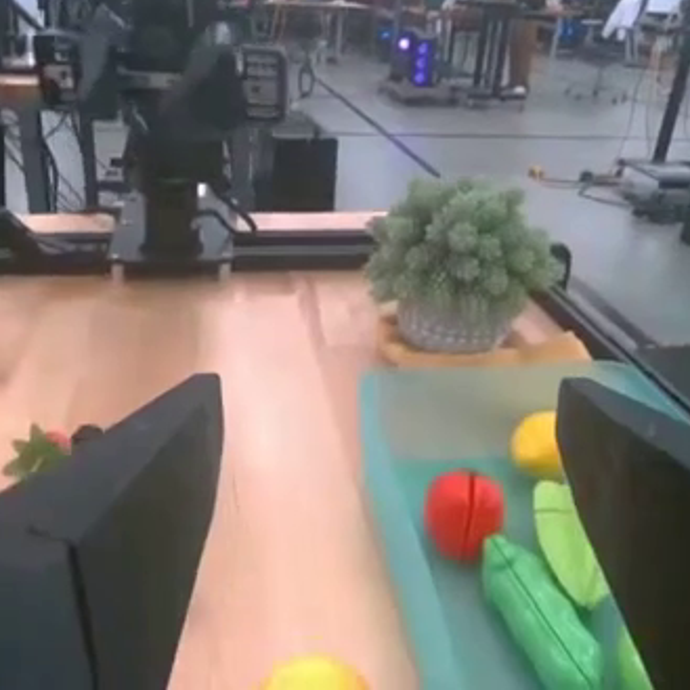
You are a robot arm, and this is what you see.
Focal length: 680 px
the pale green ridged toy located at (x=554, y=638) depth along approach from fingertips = 0.134 m
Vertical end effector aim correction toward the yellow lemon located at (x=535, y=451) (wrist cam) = down
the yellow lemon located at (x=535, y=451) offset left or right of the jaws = 0.121 m to the right
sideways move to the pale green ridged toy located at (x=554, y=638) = 0.094 m to the right
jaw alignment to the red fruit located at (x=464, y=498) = 0.066 m to the right; 0.170 m down
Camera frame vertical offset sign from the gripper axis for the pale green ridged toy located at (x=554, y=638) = down
